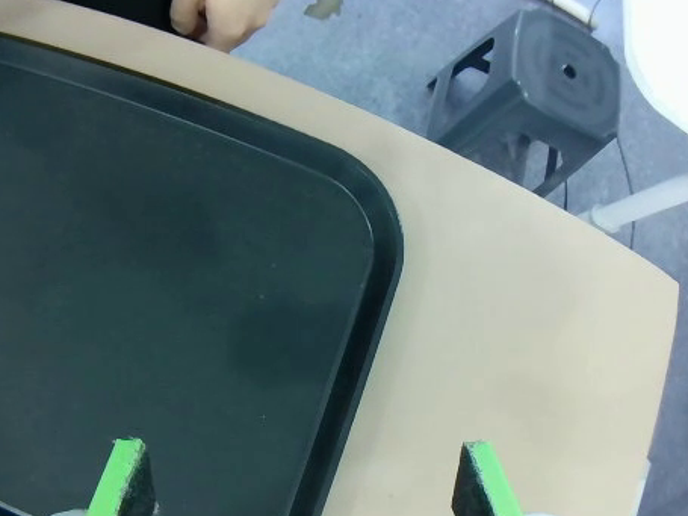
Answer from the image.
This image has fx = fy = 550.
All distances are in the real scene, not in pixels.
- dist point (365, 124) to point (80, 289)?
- 192 mm
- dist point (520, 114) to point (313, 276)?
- 816 mm
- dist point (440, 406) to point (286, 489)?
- 102 mm
